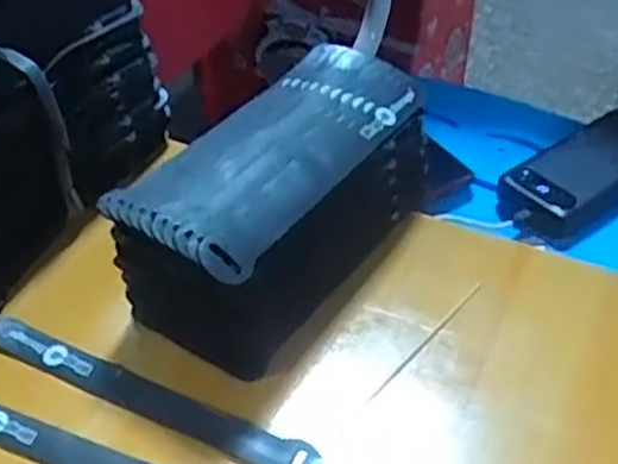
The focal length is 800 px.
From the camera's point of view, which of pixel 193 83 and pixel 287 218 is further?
pixel 193 83

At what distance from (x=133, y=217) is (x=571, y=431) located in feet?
1.14

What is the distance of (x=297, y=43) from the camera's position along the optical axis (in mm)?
1531

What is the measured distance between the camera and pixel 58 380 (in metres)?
0.44

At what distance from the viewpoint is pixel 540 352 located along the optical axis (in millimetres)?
537

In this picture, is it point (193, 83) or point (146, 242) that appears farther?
point (193, 83)

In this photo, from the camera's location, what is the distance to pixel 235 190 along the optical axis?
0.43 m

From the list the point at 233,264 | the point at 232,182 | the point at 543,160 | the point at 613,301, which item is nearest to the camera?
the point at 233,264

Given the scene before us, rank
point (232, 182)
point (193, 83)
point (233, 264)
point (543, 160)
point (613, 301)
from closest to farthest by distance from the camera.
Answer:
point (233, 264) < point (232, 182) < point (613, 301) < point (543, 160) < point (193, 83)

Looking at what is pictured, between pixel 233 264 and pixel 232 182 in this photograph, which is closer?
pixel 233 264

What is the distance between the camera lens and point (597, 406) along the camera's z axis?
0.55 m

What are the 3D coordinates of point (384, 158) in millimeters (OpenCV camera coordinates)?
(48, -47, 514)

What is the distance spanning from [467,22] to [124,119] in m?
1.17

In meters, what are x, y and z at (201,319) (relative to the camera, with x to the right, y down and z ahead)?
(-0.056, 0.046, 0.420)

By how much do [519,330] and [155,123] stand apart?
1.010 feet

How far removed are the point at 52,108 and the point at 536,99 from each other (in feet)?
5.50

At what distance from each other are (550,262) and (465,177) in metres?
0.22

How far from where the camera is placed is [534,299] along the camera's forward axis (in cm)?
51.4

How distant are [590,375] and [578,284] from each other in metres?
0.07

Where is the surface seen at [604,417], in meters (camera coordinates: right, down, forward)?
(0.203, 0.127, 0.550)

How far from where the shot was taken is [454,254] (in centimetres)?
50.5

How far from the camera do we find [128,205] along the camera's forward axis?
0.42 m

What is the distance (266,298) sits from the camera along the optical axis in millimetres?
404
